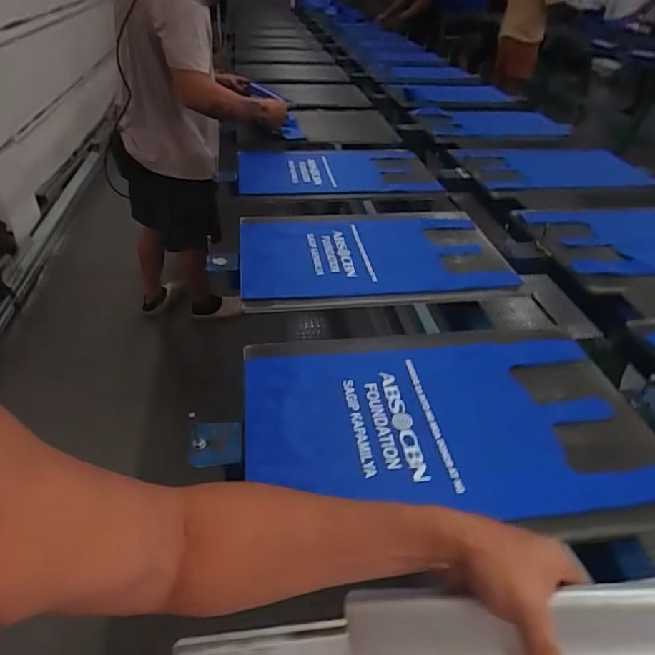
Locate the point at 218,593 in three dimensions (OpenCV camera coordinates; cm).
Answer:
(-7.5, 18.3, 33.4)

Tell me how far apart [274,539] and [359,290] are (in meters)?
0.719

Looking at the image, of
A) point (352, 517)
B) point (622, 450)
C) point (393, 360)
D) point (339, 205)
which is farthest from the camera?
point (339, 205)

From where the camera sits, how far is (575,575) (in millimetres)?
369

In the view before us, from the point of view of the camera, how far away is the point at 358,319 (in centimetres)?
177.1

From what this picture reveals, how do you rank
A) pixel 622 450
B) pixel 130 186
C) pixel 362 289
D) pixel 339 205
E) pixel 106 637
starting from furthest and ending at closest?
pixel 130 186, pixel 339 205, pixel 362 289, pixel 622 450, pixel 106 637

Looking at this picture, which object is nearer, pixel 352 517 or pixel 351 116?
pixel 352 517

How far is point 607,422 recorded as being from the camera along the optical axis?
0.724m

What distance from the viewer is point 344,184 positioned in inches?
57.82

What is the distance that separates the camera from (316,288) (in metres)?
1.044

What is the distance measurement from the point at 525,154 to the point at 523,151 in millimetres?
12

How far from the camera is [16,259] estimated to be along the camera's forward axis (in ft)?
8.149

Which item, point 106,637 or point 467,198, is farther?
point 467,198

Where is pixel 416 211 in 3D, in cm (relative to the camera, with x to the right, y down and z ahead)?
(23.9, -31.2, 130.2)

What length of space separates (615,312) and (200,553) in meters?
1.034

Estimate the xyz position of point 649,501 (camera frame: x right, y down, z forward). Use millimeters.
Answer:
(416, 225, 627)

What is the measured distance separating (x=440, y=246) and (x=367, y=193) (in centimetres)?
34.5

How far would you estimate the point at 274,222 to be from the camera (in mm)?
1213

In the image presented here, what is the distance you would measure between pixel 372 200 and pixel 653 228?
0.711 metres

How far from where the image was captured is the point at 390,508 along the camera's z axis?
1.213ft

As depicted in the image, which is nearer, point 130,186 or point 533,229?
point 533,229

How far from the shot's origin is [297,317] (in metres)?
2.021

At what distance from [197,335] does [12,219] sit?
40.88 inches
